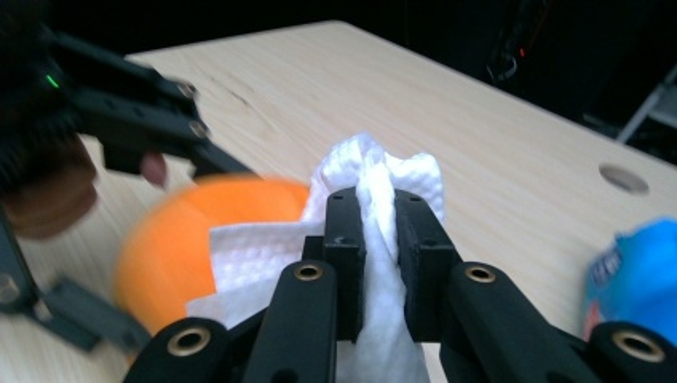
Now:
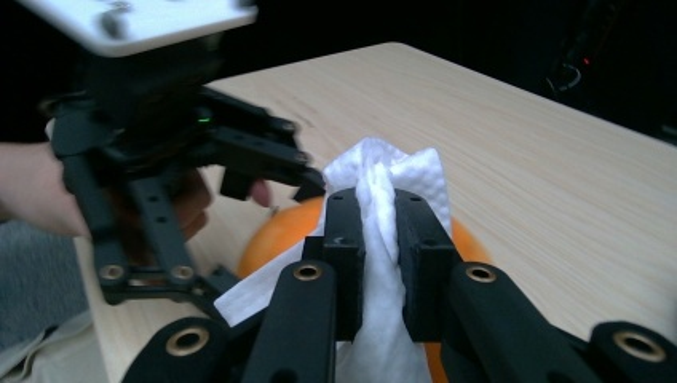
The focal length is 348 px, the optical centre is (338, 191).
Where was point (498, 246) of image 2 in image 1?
hidden
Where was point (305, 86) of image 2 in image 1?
[242, 63]
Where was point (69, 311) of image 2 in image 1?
out of view
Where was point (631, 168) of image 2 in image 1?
[552, 149]
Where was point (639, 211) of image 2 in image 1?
[556, 189]
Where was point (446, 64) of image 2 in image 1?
[388, 46]
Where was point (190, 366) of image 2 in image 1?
on the gripper
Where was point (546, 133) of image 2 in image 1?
[480, 115]
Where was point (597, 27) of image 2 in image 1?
[532, 20]
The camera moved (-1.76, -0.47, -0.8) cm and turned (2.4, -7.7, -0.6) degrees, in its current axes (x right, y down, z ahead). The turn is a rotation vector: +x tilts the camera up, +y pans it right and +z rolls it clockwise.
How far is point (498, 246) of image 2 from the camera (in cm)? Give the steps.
In image 1: hidden, so can't triangulate
Estimated depth ≈ 28.7 cm
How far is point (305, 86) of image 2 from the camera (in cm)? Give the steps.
In image 1: (242, 63)
Lens distortion: small
Corrected for the turn = (242, 63) rotated by (-2.4, 7.7, 0.6) degrees = (293, 82)
Shift in x = 293 - 305 = -12 px
Pixels from centre = 293 - 338 = -45 px
Depth = (focal length * move right - pixels from centre * move ahead) / shift = (348 * (-1.76) - (-45) * (-0.8)) / (-12) = (-612.48 - 36) / (-12) = -648.48 / (-12) = 54.0 cm
